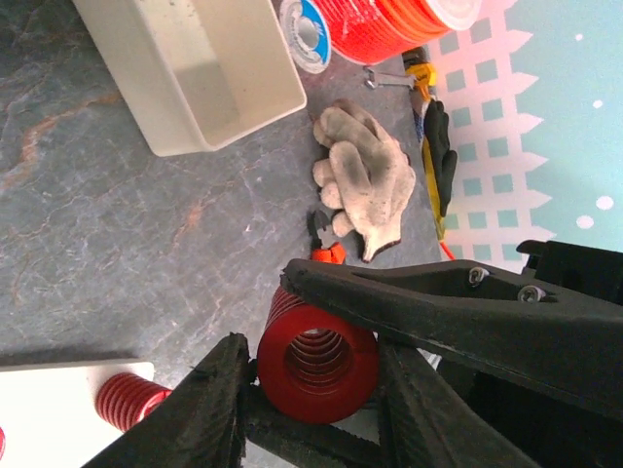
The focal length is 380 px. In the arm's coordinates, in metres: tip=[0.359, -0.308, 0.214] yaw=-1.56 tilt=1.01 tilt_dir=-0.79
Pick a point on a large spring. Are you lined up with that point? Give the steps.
Large spring: at (316, 363)
Where the gripper would land, going straight down: (320, 371)
Gap right in the image ≈ 0.003 m
Gap up in the image ≈ 0.001 m
Image right, in the arm's axes = (cos(yaw), sin(yaw)) = (cos(-1.56), sin(-1.56)) = (0.011, -1.000)
Image up, in the arm's axes = (-sin(yaw), cos(yaw)) = (1.000, 0.011)
Move = gap right * image right + gap up * image up = 0.003 * (0.011, -1.000) + 0.001 * (1.000, 0.011) = (0.001, -0.003) m
Goal = tip + move = (0.359, -0.308) + (0.001, -0.003) = (0.360, -0.311) m
Distance to move = sqrt(0.001^2 + (-0.003)^2) = 0.003 m
Lined up (within 0.02 m)? 0.003 < 0.02, so yes
